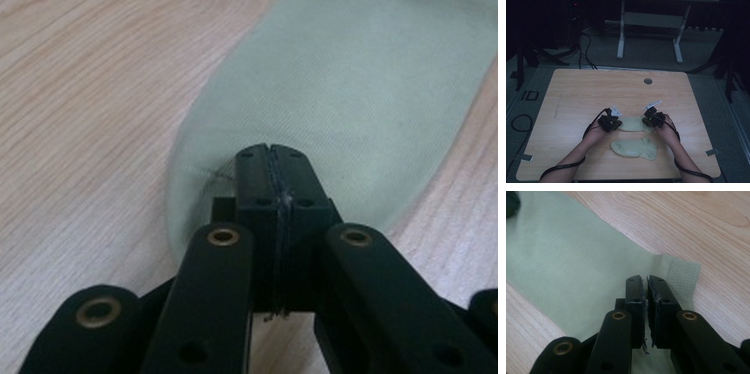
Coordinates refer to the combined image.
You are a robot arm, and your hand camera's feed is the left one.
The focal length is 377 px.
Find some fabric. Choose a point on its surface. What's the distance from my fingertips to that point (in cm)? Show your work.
Where the fingertips would meet: at (267, 187), depth ≈ 11.2 cm
Fabric: at (368, 68), depth ≈ 12.9 cm
Forward = object depth - fingertip depth = 12.9 - 11.2 = 1.7 cm
Right of the fingertips ≈ 3.7 cm
Down from the fingertips ≈ -4.0 cm
Straight-line distance = √(forward² + right² + down²) = √(1.7² + 3.7² + (-4.0)²) = 5.7 cm
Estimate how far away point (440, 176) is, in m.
0.115
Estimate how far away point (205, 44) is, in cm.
13.4
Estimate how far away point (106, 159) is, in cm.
11.7
